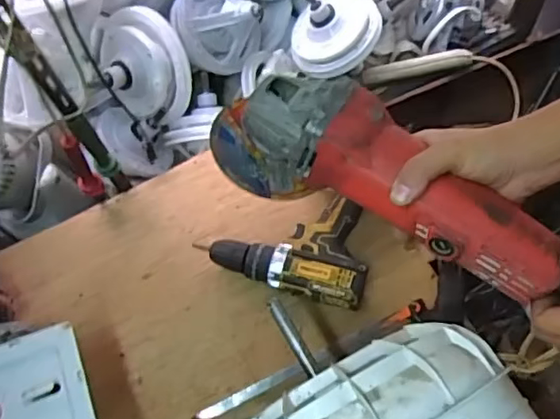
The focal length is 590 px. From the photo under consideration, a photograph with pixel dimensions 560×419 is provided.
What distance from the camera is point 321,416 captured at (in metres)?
0.408

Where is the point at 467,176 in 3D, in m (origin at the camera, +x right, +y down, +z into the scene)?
(0.131, -0.023, 0.411)

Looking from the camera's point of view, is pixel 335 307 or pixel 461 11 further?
pixel 461 11

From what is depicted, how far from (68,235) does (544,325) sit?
620mm

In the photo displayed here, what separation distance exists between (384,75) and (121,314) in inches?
23.04

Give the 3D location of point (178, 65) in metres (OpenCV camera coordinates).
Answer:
(-0.146, -0.208, 0.892)

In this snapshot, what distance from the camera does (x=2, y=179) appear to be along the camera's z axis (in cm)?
80.2

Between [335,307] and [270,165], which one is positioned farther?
[335,307]

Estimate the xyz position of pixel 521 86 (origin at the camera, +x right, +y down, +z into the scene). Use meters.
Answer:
(0.437, -0.221, 1.067)

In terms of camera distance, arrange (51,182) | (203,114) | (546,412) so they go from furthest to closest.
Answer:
(546,412)
(203,114)
(51,182)

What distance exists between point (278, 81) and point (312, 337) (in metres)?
0.376

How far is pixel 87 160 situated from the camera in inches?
29.58

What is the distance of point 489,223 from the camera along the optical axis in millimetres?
411

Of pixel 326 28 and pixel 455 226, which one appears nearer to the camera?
pixel 455 226

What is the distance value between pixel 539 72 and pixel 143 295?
30.90 inches

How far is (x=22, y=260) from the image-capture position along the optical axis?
804 mm

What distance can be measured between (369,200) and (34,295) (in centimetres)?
52.3

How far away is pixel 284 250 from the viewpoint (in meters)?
0.726

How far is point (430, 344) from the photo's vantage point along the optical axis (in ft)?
1.512

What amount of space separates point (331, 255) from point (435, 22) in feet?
1.648

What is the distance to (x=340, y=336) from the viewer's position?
0.721 metres

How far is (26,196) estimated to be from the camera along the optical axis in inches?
32.44

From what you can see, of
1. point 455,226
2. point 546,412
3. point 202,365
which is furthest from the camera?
point 546,412
